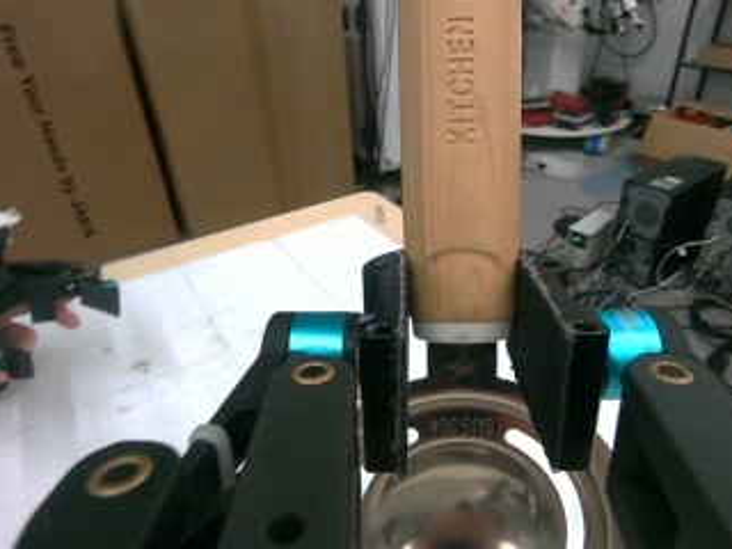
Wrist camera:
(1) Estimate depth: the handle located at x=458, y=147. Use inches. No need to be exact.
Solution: Roughly 4 in from the viewpoint.
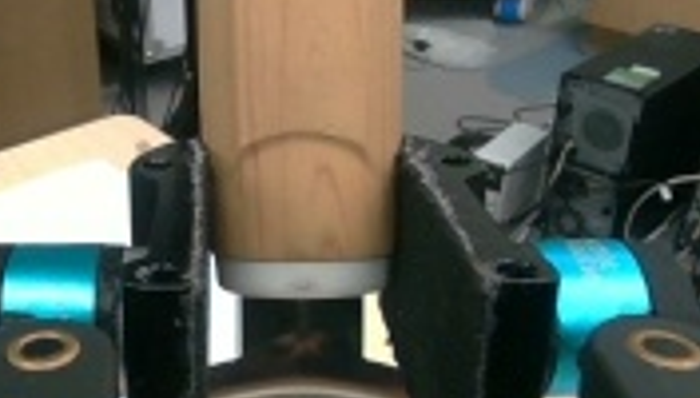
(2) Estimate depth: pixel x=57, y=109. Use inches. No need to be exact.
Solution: Roughly 86 in from the viewpoint.
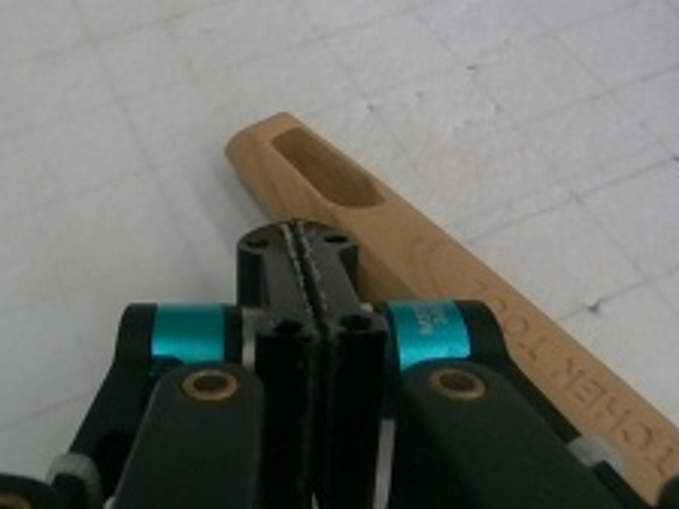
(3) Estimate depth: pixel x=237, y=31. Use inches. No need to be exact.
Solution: Roughly 6 in from the viewpoint.
